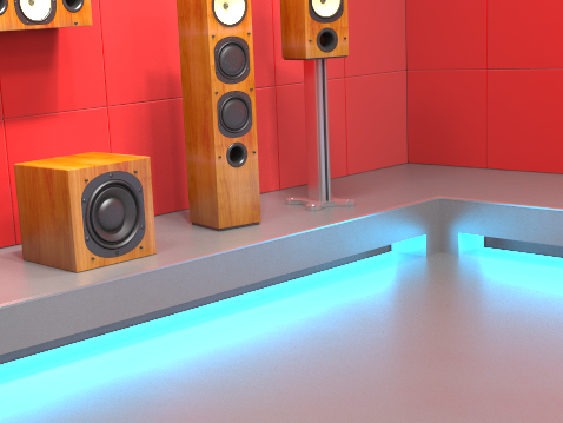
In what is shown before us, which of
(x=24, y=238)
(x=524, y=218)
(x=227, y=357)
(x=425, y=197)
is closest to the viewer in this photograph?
(x=227, y=357)

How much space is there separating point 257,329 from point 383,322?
0.45 m

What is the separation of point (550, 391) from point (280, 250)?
133cm

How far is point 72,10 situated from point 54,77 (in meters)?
0.35

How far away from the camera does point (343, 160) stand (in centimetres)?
545

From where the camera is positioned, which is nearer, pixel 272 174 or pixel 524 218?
pixel 524 218

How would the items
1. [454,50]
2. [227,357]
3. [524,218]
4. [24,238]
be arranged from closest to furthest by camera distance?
[227,357], [24,238], [524,218], [454,50]

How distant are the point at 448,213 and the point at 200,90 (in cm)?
129

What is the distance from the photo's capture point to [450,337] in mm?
3519

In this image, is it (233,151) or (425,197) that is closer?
(233,151)

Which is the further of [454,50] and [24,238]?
[454,50]

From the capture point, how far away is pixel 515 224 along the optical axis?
176 inches

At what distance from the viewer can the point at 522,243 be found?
15.4 ft

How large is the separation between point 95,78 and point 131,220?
843mm

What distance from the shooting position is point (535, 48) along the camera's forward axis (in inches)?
205

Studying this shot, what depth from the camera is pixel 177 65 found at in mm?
4593

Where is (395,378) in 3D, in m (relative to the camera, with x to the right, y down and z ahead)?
(0.34, 0.50, 3.14)

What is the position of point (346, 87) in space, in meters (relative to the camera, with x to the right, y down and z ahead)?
(0.33, -0.63, 5.41)

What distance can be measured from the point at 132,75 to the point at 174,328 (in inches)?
48.5

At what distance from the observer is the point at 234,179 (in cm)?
418

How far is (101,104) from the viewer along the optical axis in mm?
4320

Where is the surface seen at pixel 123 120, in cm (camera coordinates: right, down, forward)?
(-67, -38, 441)

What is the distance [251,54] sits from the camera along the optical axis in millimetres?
4160
